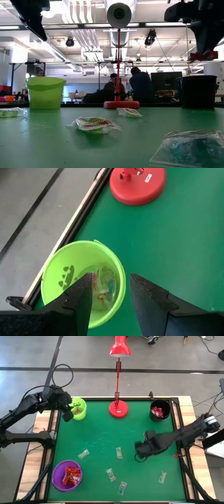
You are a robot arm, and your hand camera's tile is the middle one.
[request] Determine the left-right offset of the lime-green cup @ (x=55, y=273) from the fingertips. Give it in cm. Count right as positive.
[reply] -9.6
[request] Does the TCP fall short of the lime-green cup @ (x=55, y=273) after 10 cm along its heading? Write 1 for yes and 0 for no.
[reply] 1
